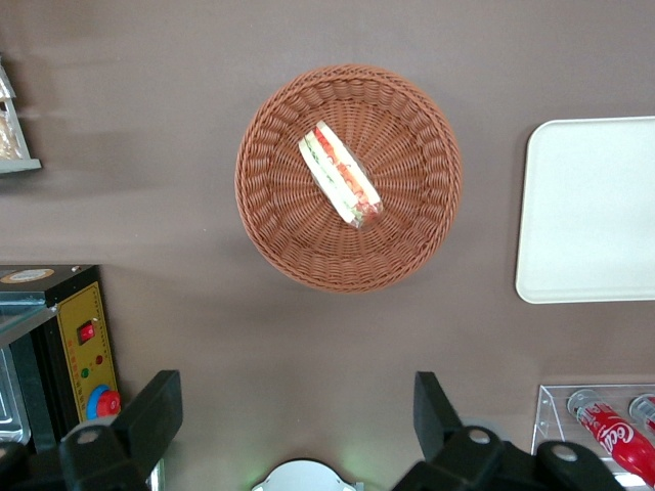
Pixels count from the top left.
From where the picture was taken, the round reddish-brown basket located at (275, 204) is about 56.3 centimetres away.
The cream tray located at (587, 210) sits 56.7 centimetres from the camera.
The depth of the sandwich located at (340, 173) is 47.0 centimetres.
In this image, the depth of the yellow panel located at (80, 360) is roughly 54.6 centimetres.
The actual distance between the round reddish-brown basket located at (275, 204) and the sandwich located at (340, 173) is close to 13.1 centimetres.
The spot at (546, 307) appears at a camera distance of 60.8 centimetres.
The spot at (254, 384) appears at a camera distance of 65.0 centimetres.
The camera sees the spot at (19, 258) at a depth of 60.1 centimetres.
